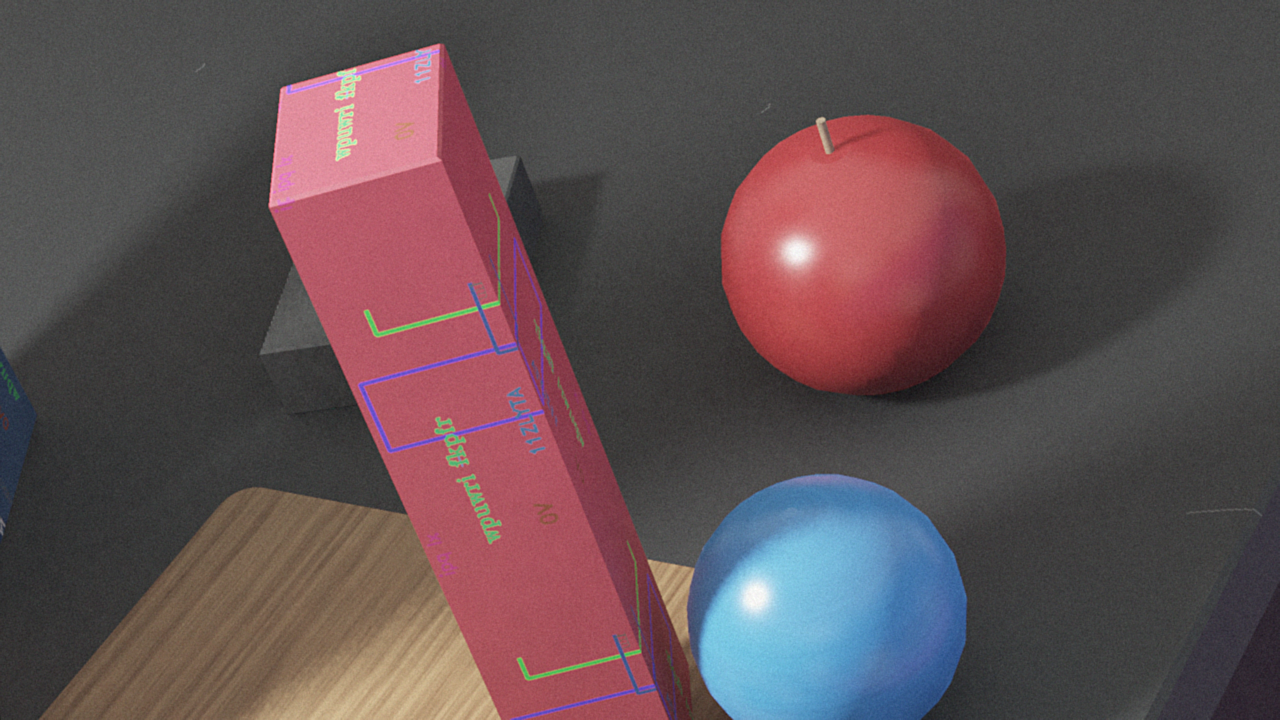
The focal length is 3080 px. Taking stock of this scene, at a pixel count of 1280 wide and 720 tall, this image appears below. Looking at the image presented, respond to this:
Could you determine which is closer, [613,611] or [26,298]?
[613,611]

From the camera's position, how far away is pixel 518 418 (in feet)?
2.22

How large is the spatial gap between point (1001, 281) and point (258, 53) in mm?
367

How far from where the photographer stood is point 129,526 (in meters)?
0.91

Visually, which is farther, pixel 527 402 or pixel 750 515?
pixel 750 515

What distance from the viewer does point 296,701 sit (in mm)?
820

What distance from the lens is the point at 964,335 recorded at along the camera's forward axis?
0.82 meters

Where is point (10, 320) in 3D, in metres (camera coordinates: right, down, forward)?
(-0.206, -0.013, 1.012)

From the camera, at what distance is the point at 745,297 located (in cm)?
82.5

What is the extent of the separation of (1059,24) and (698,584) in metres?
0.31

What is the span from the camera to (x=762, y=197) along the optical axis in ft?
2.70

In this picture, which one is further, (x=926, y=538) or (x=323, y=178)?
(x=926, y=538)

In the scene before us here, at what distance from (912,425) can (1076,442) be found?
48 mm

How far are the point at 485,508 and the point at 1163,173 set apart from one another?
28.7 cm

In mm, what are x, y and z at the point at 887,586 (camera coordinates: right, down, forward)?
(57, 52, 706)

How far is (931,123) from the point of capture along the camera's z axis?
3.101 feet

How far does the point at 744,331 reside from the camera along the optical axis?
838 mm
